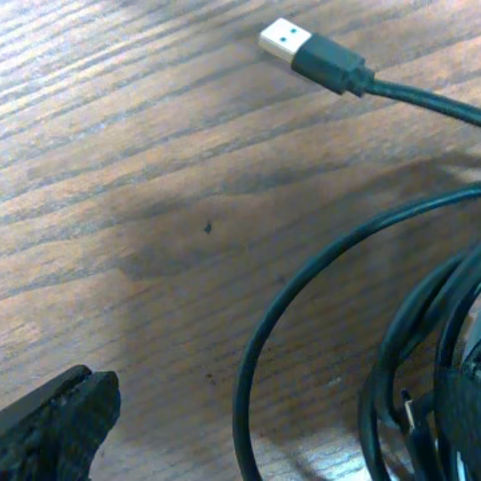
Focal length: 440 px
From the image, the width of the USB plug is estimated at 1.5 cm.
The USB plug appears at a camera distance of 14.5 cm.
